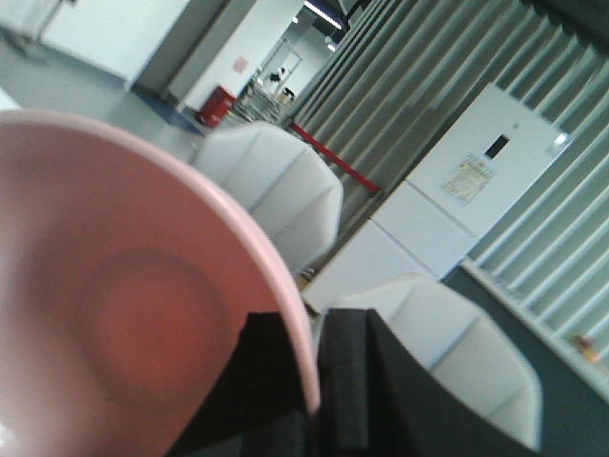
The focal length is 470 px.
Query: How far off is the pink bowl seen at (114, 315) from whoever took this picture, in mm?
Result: 157 millimetres
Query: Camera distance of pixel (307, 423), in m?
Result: 0.086 metres
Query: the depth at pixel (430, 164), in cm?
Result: 289.4 centimetres
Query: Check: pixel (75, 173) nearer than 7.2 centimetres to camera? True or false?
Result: False
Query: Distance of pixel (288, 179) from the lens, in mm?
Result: 1489 millimetres
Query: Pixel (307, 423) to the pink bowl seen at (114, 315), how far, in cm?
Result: 9.5 centimetres
